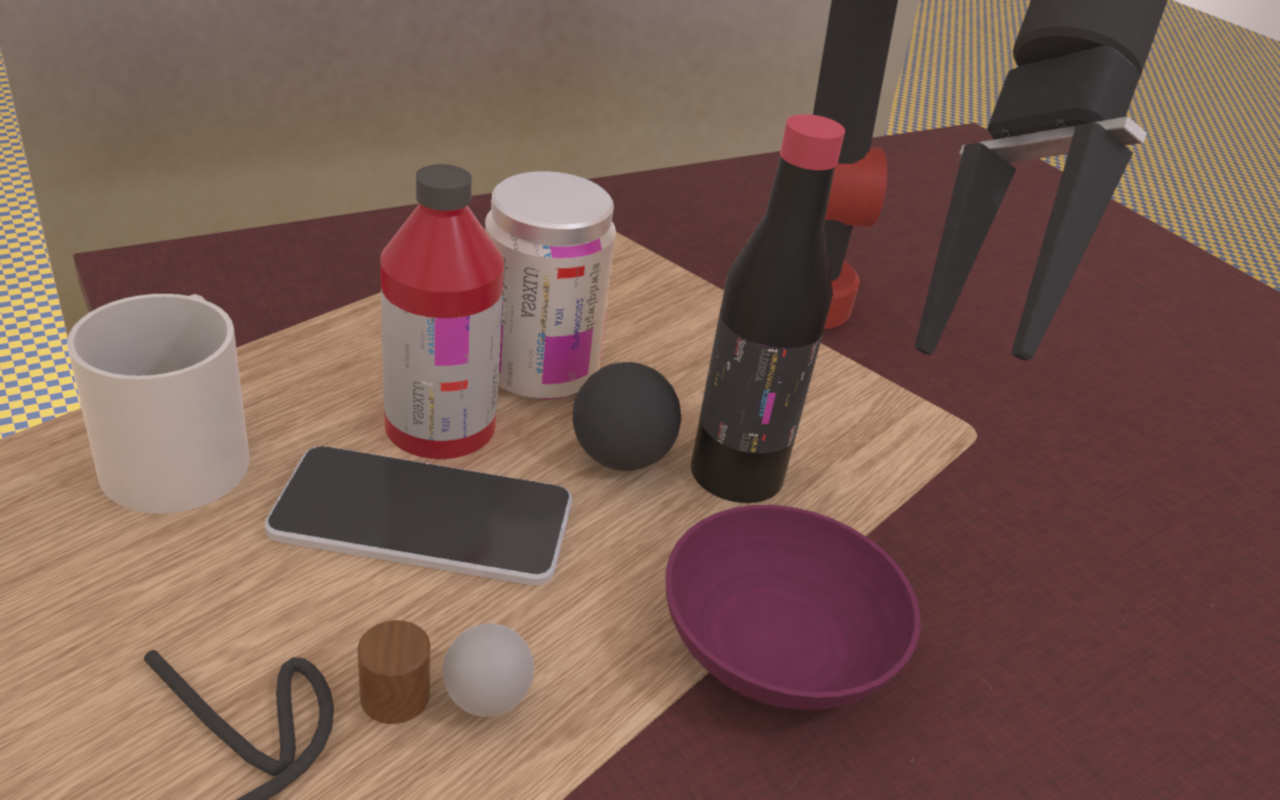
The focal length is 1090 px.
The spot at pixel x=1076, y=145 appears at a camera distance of 50.2 centimeters.
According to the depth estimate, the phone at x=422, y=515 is 61.0 centimeters from the camera.
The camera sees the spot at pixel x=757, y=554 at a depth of 60.6 centimeters.
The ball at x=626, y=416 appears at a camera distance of 63.1 centimeters.
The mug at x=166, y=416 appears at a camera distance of 56.3 centimeters.
